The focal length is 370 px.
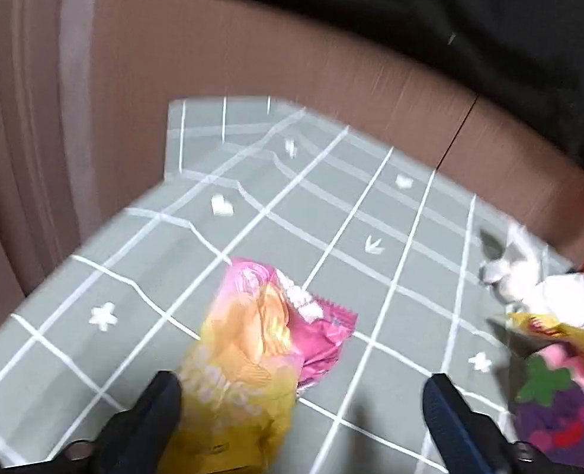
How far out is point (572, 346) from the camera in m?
0.143

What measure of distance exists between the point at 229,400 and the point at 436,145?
306 millimetres

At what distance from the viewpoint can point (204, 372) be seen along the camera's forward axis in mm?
116

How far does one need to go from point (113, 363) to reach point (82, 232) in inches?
22.99

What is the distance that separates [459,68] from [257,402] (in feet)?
0.989

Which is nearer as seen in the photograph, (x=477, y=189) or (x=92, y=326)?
(x=92, y=326)

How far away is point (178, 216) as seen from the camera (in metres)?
0.202

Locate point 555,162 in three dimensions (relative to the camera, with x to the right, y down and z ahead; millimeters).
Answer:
(249, -79, 276)

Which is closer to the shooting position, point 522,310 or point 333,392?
point 333,392

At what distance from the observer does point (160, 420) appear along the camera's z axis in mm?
85

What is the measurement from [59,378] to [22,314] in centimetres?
4.0

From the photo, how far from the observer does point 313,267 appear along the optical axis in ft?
0.672

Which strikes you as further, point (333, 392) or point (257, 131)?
point (257, 131)

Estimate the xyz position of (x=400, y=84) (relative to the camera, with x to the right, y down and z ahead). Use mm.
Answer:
(100, -145, 312)

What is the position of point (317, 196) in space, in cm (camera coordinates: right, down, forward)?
(1.8, -2.9, 25.4)

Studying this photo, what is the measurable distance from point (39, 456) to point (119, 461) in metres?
0.073

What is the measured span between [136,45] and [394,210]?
38.5 centimetres

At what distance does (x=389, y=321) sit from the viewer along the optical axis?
0.191 metres

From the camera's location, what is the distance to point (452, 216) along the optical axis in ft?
0.953

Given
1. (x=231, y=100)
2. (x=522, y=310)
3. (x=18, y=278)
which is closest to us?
(x=522, y=310)

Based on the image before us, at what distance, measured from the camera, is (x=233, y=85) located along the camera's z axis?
15.04 inches

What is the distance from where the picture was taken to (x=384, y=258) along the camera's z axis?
228mm

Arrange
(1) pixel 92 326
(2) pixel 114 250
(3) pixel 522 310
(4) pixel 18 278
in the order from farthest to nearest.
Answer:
1. (4) pixel 18 278
2. (3) pixel 522 310
3. (2) pixel 114 250
4. (1) pixel 92 326
